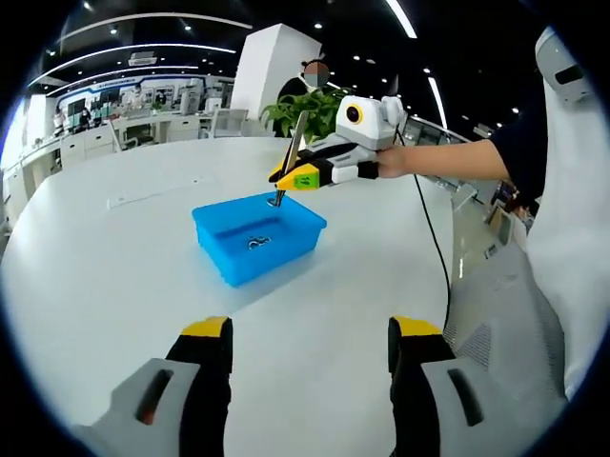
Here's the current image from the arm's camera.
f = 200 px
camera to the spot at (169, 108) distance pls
Approx. 370.2 centimetres.
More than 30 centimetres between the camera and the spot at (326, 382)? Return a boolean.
False
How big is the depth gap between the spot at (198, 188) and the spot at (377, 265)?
Approx. 8.4 centimetres.
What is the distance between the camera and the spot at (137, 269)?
Approx. 19.2 centimetres.
